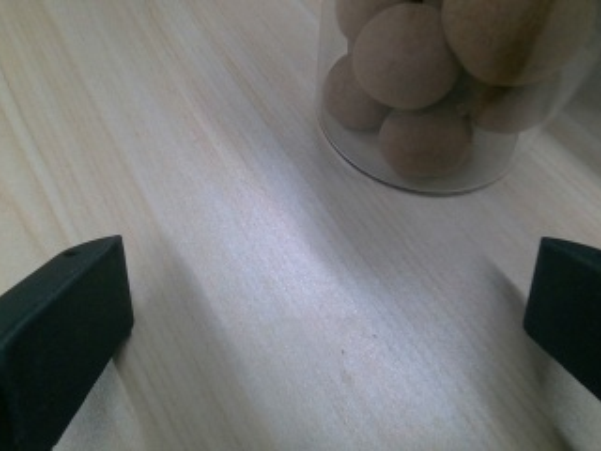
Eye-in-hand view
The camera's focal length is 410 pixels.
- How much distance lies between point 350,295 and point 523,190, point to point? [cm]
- Around 6.6 cm.
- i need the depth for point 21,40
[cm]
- Around 15.4 cm.
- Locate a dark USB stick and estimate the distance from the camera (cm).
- I'd need a view that shows the dark USB stick, and this one doesn't.
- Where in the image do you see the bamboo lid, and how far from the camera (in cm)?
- I can't spot any bamboo lid.
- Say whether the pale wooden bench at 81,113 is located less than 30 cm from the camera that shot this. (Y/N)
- Y.
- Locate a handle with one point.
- I can't answer that: there isn't a handle in the photo.
